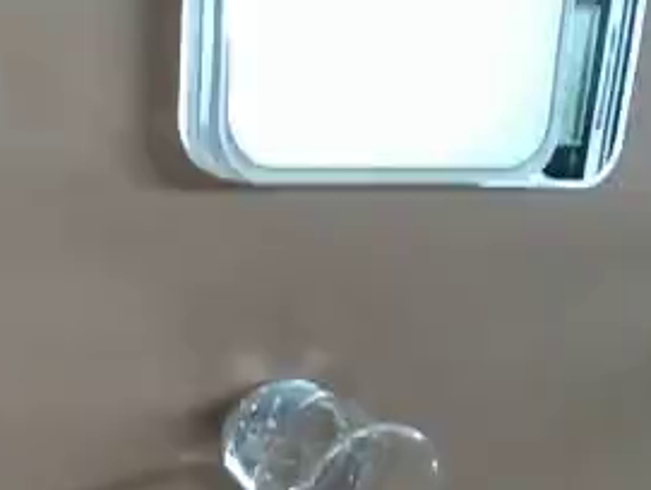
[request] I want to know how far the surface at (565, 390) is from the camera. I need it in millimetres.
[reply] 456 mm
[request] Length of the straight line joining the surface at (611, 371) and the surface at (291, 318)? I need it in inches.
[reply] 7.2 in
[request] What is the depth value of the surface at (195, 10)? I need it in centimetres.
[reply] 31.0 cm
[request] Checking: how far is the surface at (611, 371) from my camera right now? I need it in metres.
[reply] 0.469 m
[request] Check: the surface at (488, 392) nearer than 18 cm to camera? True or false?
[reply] false
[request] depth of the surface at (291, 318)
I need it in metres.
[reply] 0.375 m
